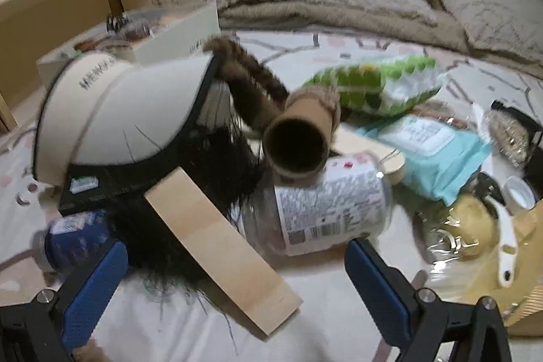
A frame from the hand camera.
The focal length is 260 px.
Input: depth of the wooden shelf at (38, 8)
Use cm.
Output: 49.3 centimeters.
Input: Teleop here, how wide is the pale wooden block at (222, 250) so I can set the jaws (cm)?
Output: 3.2 centimeters.
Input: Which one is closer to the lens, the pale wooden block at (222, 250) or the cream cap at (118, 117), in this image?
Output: The pale wooden block.
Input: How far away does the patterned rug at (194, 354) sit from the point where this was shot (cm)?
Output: 13.5 centimeters.
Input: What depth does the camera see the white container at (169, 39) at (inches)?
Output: 13.9 inches.
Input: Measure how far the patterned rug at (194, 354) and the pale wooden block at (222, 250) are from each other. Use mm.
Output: 75 millimeters.
